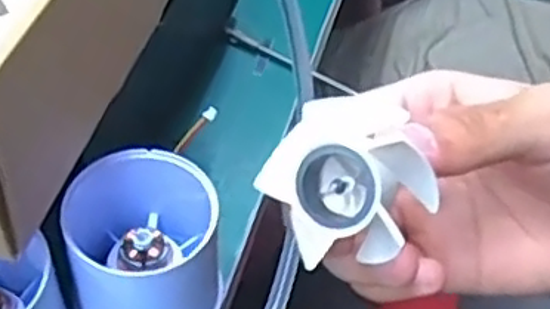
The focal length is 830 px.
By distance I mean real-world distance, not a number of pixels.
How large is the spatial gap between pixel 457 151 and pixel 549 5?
495mm

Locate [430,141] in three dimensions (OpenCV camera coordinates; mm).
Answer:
(40, -3, 219)

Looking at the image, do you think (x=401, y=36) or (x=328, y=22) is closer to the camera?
(x=328, y=22)

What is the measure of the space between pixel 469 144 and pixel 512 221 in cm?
4.7

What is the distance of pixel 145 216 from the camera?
0.308 meters

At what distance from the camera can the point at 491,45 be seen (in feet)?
2.211

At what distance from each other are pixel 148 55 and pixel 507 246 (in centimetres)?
20.7

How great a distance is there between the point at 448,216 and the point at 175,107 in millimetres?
184

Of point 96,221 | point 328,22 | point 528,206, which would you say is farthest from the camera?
point 328,22

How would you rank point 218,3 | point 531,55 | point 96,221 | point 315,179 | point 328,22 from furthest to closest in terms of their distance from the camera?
point 531,55
point 328,22
point 218,3
point 96,221
point 315,179

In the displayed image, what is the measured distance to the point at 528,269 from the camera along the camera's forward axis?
0.860 ft

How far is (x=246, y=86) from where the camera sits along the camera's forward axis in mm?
388

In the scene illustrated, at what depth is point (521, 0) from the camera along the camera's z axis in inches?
27.04

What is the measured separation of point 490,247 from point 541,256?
0.015m

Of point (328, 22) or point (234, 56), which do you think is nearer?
point (234, 56)

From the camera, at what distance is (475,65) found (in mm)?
677

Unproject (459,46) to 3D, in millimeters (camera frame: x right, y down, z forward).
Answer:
(147, -87, 678)

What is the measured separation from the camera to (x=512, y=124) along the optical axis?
227 mm

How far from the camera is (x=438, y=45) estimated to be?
26.82 inches

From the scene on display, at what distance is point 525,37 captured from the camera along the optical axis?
675 millimetres

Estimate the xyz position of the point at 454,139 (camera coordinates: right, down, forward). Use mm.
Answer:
(47, -4, 222)

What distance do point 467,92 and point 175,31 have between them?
0.180 metres
